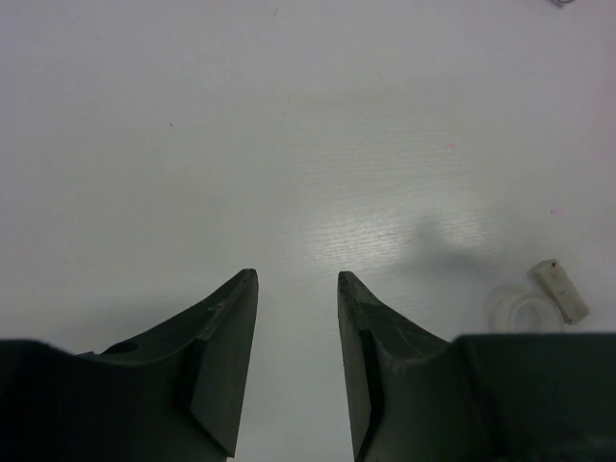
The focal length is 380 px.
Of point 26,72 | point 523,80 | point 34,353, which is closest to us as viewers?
point 34,353

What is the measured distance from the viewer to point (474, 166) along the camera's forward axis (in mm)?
325

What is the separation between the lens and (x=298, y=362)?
0.940ft

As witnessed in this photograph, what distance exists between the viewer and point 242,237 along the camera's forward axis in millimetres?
293

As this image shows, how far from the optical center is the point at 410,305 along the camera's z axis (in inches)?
11.91

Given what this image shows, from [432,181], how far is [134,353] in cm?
29.2

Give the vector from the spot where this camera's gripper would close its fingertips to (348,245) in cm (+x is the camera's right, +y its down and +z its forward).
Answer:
(3.7, -0.8, 15.3)

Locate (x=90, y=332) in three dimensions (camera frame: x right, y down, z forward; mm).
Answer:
(-160, 70, 271)

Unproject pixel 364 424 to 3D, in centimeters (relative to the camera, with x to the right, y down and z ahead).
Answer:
(1.1, 4.0, 7.9)

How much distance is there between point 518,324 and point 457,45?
251mm

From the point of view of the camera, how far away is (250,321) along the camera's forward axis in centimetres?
13.6

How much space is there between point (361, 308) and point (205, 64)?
0.278m

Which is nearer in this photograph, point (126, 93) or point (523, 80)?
point (126, 93)

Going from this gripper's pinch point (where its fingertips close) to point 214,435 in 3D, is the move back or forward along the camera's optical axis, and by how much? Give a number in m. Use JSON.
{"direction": "back", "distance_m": 0.064}

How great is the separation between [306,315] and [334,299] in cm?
2.5

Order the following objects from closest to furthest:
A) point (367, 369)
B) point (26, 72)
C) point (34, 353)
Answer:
point (34, 353) → point (367, 369) → point (26, 72)

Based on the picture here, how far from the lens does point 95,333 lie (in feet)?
0.891

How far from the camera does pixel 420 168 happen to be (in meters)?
0.318

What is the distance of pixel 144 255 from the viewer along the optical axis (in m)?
0.282

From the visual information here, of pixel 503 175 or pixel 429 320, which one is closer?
pixel 429 320

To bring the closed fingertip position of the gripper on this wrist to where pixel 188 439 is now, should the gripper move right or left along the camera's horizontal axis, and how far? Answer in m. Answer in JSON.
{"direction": "left", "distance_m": 0.018}

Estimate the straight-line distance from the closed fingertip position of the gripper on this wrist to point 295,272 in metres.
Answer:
0.146

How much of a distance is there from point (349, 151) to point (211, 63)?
0.443 ft

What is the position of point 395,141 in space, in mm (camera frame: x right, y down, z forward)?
(72, -80, 318)

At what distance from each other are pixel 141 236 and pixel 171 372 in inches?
9.77

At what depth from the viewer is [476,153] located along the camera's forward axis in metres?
0.326

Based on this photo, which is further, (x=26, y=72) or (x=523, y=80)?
(x=523, y=80)
